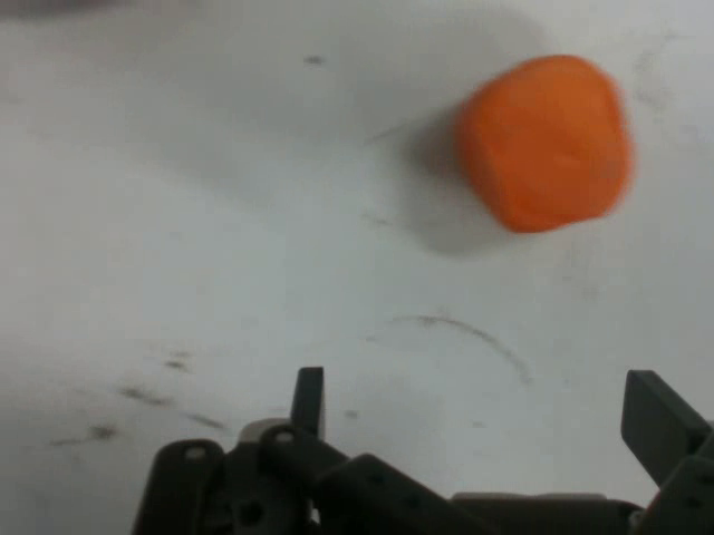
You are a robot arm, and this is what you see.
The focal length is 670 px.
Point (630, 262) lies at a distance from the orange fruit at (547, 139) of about 0.093 m.
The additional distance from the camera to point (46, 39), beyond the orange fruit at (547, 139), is 0.037 m.
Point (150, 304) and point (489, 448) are 0.167 m apart.
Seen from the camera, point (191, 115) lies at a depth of 0.283 m.
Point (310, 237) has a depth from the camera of 0.294 m.
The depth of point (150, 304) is 0.297 m.
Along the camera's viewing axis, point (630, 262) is 0.301 m out.
